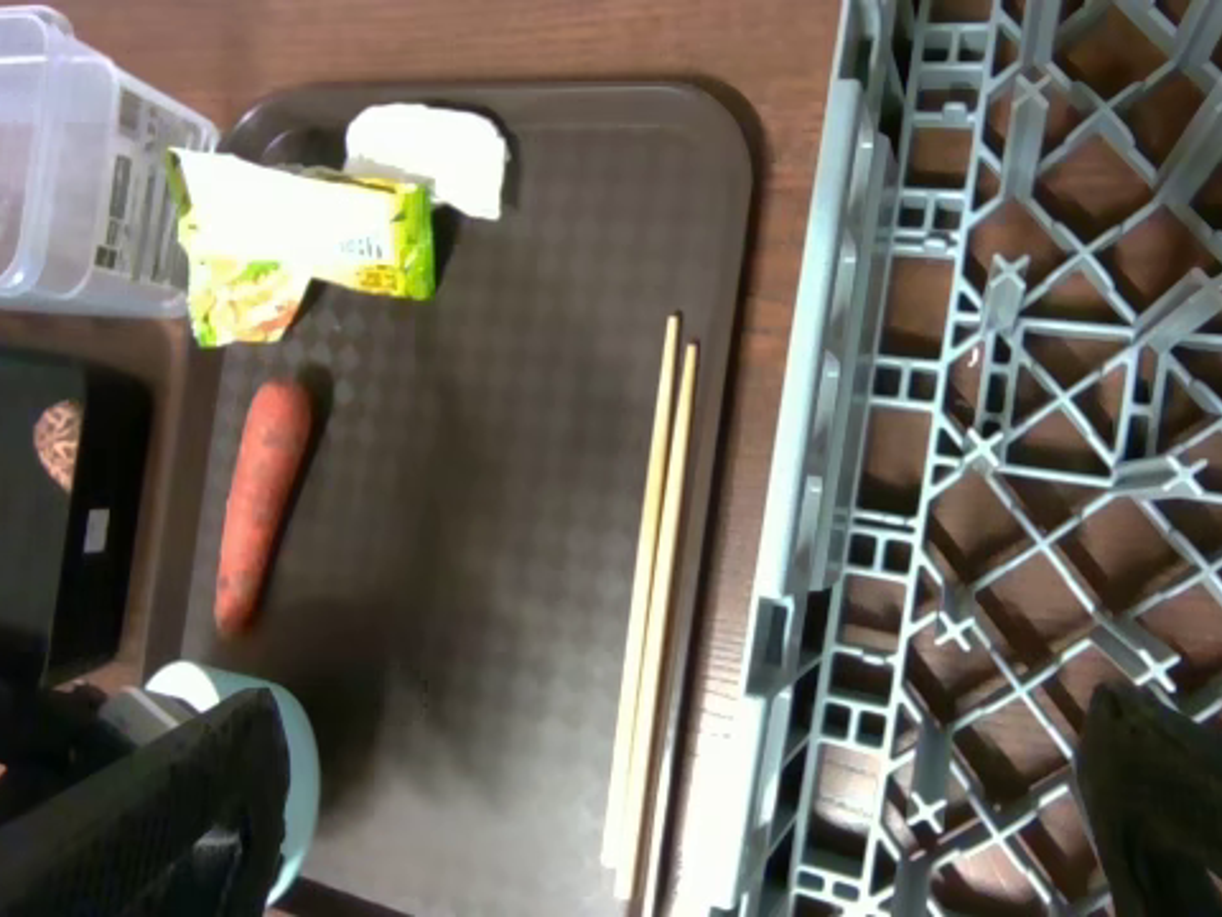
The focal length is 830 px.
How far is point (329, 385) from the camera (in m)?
0.42
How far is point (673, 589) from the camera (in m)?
0.35
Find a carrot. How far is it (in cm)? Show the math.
Pixel: (278, 421)
Edge pixels: (216, 617), (293, 380)
Span in pixels = √((293 − 216)² + (617 − 380)²) = 249 px
True span ≈ 13.0 cm
Depth = focal length × true span / span in pixels = 830 × 13.0 / 249 = 43.3 cm
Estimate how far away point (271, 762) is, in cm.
8.6
